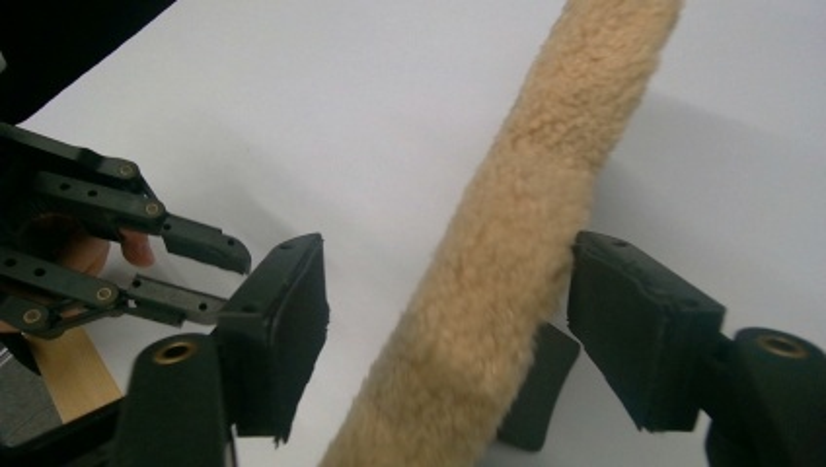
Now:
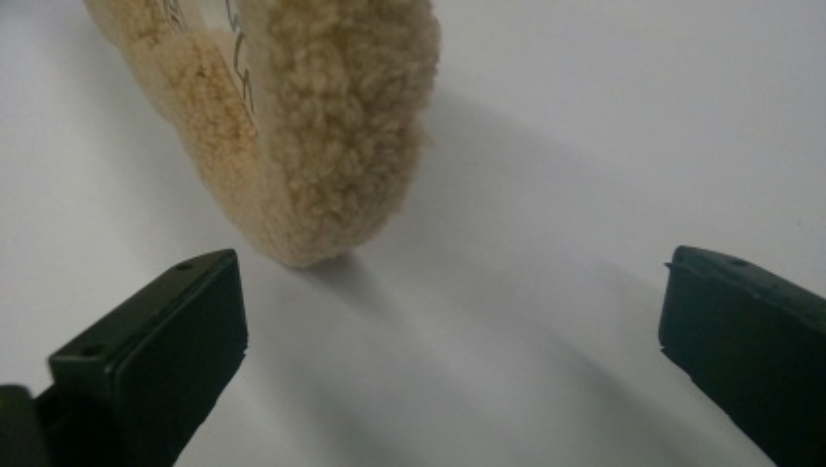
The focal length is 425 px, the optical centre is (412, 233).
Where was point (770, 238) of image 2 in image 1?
out of view
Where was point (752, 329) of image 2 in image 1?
on the gripper
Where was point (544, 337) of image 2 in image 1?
out of view
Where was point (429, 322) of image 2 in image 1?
out of view
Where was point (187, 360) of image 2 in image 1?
on the gripper
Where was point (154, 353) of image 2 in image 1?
on the gripper
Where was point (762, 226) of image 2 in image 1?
out of view
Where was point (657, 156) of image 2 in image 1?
out of view
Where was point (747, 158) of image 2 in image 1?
out of view
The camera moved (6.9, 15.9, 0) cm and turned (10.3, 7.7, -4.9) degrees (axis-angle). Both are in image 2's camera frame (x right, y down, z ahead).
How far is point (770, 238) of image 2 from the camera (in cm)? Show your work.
Match in image 1: out of view, so can't triangulate
Estimated depth ≈ 13.0 cm
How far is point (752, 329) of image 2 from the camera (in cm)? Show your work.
Match in image 1: it moves with the camera, so can't triangulate
Estimated depth ≈ 6.7 cm
